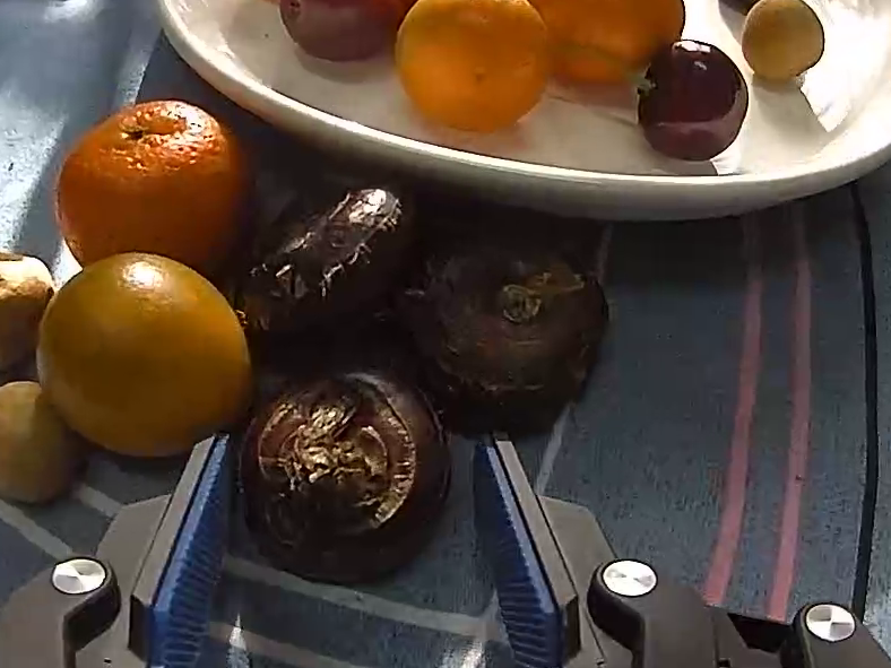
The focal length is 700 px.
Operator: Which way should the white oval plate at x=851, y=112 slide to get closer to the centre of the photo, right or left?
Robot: Left.
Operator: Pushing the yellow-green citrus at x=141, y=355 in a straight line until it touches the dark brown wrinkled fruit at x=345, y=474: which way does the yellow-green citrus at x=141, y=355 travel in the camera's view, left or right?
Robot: Right.
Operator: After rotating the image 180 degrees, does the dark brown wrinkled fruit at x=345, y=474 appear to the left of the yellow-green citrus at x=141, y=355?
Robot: Yes.
